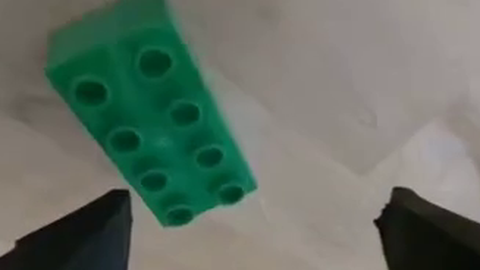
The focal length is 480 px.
Along the viewing direction, how far away is the green eight-stud block located at (153,128)? A rough figure will do. roughly 105 mm
Jaw opening for the green eight-stud block located at (153,128)? A rough figure will do. roughly 27 mm
How long is it, the green eight-stud block located at (153,128)? A rough figure will do. roughly 58 mm
